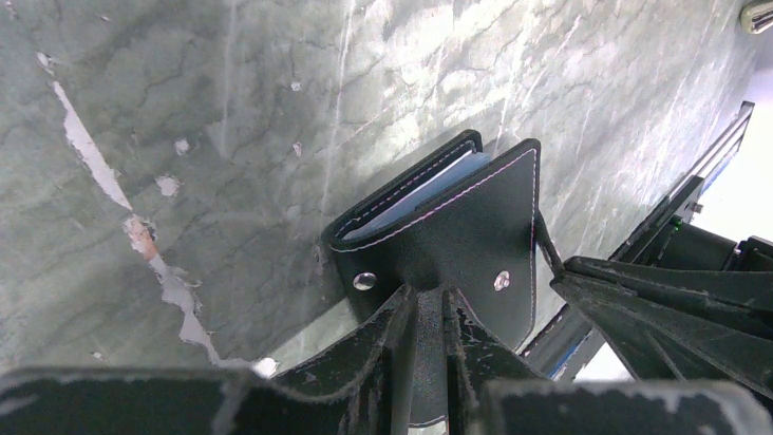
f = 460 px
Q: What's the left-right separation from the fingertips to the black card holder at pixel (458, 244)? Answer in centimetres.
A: right 1.0 centimetres
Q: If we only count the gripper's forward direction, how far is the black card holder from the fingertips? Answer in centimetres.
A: 1.5 centimetres
